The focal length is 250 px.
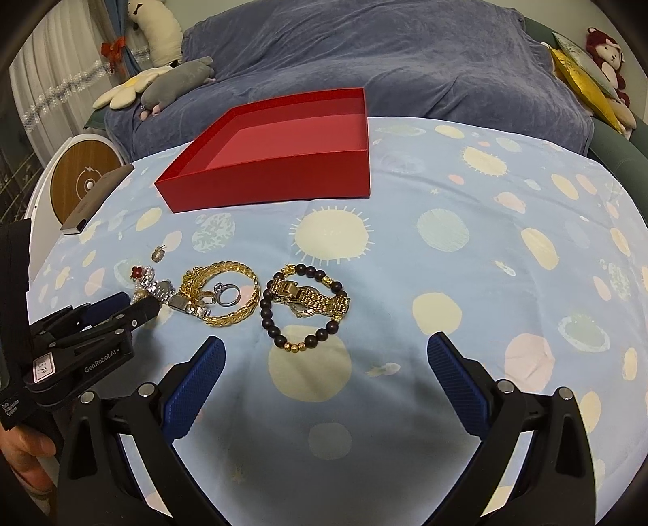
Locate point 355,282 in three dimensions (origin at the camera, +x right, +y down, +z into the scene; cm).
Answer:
(2.2, 1.4, 17.4)

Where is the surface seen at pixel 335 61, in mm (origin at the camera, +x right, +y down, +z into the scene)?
(45, -802, 753)

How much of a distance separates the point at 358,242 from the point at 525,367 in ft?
0.520

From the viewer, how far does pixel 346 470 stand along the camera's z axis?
9.9 centimetres

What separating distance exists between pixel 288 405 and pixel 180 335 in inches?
3.98

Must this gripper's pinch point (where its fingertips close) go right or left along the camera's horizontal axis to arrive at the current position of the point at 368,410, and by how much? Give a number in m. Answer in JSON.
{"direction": "right", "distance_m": 0.024}

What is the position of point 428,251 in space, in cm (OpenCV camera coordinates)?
(8.1, -0.9, 18.2)

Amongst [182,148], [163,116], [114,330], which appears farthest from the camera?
[163,116]

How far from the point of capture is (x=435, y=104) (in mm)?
618

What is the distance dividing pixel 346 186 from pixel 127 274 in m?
0.253

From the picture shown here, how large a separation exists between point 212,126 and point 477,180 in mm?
383

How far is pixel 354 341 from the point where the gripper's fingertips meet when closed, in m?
0.028

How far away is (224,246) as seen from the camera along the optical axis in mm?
215

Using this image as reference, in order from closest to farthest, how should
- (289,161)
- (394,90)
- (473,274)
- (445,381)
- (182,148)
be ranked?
(445,381) → (473,274) → (289,161) → (182,148) → (394,90)

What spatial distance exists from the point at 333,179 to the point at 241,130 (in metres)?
0.303

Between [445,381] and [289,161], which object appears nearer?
[445,381]

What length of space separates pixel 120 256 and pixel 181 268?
0.417 ft

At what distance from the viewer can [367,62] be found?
0.687 metres

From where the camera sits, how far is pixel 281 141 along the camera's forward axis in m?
0.335

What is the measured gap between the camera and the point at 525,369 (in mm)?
111

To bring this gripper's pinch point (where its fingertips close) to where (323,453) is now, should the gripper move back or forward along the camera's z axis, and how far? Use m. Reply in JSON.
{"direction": "back", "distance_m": 0.022}

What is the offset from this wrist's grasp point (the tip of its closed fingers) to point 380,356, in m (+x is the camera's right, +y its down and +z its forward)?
(0.032, 0.019, 0.010)

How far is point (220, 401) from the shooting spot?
0.426 ft

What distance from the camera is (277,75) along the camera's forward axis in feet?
2.458

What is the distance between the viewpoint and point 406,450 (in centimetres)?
10.1

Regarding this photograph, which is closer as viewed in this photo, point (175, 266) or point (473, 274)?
point (473, 274)

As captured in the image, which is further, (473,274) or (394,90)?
(394,90)
